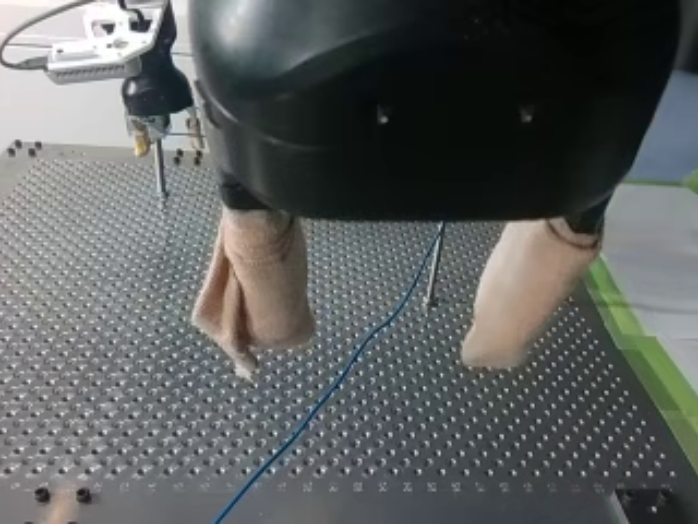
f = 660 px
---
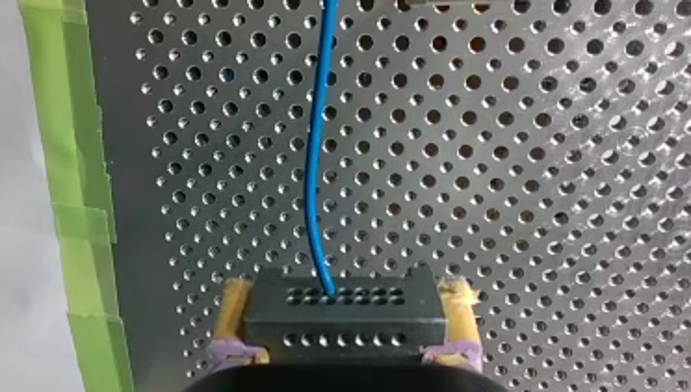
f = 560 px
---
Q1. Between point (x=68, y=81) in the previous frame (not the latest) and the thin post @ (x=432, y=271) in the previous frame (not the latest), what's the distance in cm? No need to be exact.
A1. 41 cm

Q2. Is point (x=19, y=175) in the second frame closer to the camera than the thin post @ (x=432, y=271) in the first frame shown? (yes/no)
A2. yes

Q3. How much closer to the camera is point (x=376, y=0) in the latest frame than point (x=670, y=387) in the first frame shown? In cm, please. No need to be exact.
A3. 36 cm

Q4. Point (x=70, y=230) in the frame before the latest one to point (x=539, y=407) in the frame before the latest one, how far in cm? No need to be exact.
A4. 59 cm

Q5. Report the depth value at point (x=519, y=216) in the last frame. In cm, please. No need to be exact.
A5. 34 cm

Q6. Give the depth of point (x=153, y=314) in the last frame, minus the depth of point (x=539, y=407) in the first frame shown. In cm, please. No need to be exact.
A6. -21 cm

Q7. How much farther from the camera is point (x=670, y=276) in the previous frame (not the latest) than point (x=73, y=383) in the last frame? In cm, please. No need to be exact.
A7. 40 cm

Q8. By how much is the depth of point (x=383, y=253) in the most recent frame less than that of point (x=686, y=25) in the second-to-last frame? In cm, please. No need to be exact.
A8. 107 cm

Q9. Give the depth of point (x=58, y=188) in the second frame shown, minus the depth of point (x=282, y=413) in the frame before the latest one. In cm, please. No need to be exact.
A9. -21 cm

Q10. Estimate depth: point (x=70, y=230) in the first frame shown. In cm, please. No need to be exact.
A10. 83 cm

